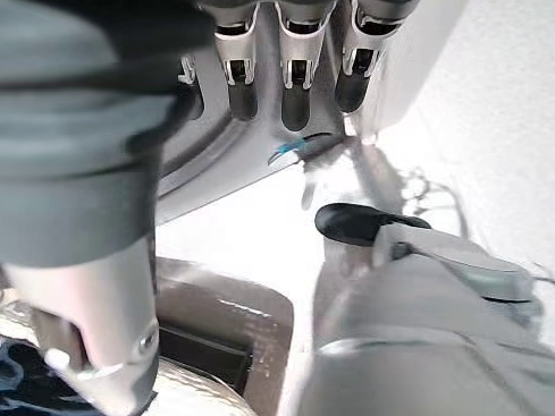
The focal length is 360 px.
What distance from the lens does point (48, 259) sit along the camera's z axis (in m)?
0.059

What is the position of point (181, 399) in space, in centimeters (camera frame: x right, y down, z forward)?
(-8.4, 16.7, 30.7)

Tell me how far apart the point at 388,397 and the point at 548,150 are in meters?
0.636

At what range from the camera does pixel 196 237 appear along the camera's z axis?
0.694 m

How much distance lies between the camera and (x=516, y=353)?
11.9 cm

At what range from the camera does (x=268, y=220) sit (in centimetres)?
67.5

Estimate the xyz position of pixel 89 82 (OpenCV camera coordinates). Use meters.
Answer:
(-0.025, -0.017, 0.047)

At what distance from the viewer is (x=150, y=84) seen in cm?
5.3

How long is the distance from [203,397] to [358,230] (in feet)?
1.295

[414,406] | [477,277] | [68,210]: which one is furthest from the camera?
[477,277]

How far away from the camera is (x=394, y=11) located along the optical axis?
0.358 ft

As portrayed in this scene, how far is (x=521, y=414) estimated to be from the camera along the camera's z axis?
0.093m

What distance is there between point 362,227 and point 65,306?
0.585 meters

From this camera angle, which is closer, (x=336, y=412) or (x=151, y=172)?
(x=151, y=172)

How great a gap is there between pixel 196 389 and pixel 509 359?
26.5cm

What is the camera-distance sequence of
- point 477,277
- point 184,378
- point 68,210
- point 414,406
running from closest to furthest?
1. point 68,210
2. point 414,406
3. point 477,277
4. point 184,378

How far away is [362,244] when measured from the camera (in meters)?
0.627

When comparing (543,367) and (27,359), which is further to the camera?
(27,359)

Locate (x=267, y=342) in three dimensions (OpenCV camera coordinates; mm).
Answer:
(-19, 248, 661)

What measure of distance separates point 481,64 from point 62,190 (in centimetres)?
69.4

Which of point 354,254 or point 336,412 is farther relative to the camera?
point 354,254

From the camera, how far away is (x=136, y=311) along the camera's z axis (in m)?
0.075

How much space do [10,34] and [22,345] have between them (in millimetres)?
336
